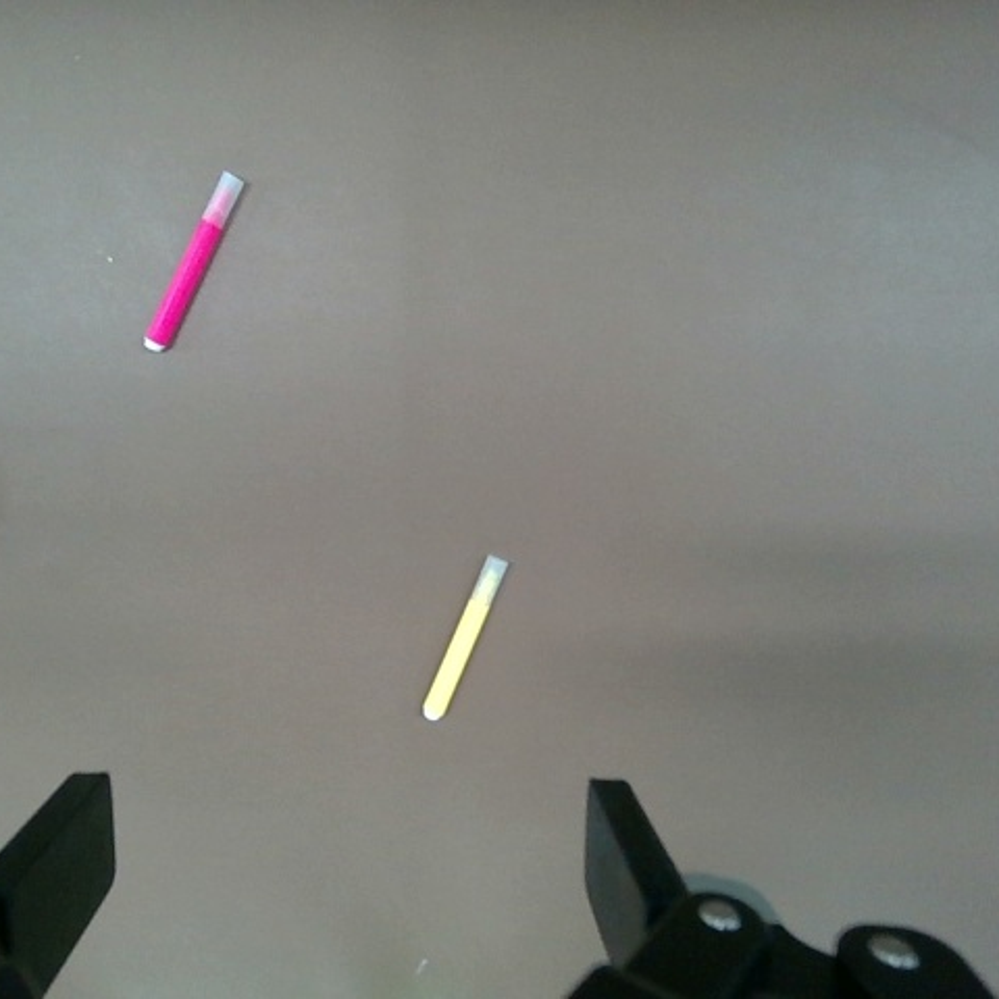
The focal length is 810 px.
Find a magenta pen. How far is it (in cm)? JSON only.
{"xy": [209, 229], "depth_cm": 55.7}
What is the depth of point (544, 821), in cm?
61.8
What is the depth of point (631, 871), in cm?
11.7
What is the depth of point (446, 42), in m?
0.527
